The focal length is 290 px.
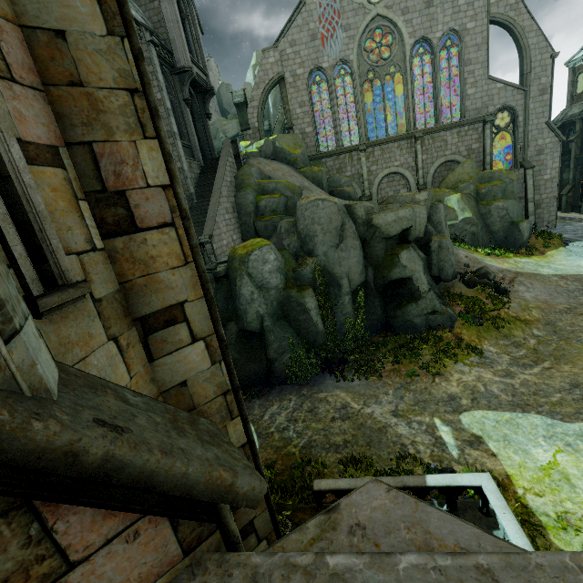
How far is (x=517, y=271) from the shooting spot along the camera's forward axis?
1978cm

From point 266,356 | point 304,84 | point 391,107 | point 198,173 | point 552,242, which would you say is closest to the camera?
point 266,356

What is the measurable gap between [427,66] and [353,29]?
15.1 m

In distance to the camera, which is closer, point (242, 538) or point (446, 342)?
point (242, 538)

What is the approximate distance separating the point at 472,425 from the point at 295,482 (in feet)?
20.7

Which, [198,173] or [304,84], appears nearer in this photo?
[198,173]

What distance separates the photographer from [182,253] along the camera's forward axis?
345 cm

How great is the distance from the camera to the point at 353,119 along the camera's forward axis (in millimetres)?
58000

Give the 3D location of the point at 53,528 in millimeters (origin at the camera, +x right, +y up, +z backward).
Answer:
(-1121, -1117, -1372)

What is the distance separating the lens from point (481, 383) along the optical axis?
1170 centimetres

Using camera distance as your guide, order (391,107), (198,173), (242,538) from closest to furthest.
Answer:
(242,538), (198,173), (391,107)

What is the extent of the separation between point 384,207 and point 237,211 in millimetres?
9575

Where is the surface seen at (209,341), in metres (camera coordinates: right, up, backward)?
(-1.06, -0.64, -3.78)

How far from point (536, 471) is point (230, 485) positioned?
10074 mm

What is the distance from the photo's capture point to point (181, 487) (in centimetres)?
163

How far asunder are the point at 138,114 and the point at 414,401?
12.5 m

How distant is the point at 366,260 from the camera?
16094mm

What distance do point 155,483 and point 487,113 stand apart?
111 ft

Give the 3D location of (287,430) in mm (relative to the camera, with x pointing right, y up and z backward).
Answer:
(-157, -5332, -11188)

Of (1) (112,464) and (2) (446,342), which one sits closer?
(1) (112,464)

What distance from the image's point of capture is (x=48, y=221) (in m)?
2.35

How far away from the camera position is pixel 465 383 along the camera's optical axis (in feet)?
39.1

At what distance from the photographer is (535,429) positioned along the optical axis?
930cm
